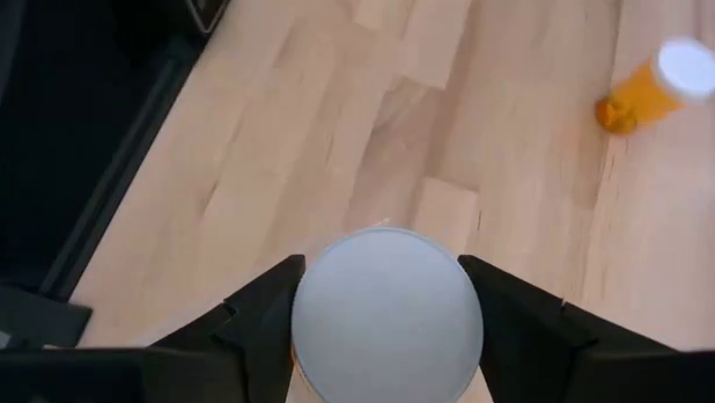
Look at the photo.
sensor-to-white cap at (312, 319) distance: 8.8 centimeters
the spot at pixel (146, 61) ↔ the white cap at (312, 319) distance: 28.6 centimeters
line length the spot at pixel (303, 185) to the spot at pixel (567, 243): 20.4 centimeters
